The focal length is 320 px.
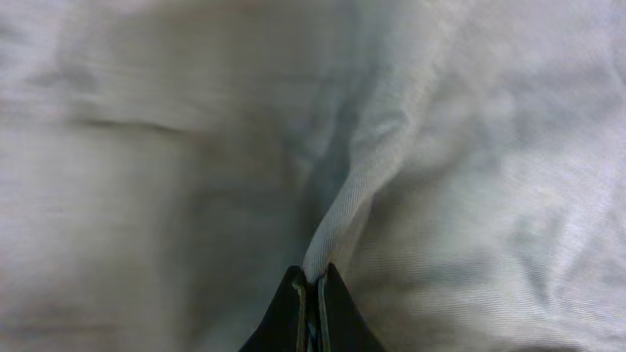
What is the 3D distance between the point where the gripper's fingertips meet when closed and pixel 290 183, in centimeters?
4.9

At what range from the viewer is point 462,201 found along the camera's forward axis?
114mm

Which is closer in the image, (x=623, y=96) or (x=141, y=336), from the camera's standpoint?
(x=623, y=96)

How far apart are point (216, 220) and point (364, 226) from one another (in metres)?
0.061

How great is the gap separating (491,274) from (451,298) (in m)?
0.016

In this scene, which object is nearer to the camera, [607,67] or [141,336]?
[607,67]

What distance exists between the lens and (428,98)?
0.390ft

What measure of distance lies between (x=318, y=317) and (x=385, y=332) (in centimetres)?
5.9

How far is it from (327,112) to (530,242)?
8.7 centimetres

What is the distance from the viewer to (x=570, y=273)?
0.104 meters

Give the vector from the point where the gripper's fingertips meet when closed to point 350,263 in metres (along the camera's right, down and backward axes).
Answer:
(0.015, -0.002, -0.023)

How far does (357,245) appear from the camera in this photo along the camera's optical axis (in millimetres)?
118

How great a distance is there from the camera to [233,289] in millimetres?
129

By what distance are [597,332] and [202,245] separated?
139mm

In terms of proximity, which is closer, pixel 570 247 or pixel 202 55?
pixel 570 247

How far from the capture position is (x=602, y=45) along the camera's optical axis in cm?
10.5

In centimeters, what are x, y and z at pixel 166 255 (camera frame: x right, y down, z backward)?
(-6.1, 3.4, -13.3)

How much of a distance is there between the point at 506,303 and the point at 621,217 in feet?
0.149

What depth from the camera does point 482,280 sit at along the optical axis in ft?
0.357

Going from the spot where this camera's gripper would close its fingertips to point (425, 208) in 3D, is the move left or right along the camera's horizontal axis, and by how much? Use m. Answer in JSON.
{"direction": "right", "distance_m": 0.042}

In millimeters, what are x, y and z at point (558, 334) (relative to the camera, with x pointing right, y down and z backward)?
(80, 51, -101)

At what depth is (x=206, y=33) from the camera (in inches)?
5.50

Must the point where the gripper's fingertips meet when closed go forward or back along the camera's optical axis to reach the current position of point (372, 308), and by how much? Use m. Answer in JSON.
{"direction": "forward", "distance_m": 0.020}

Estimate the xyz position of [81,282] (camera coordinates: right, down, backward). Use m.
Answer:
(-0.101, 0.047, -0.139)

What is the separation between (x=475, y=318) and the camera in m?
0.107
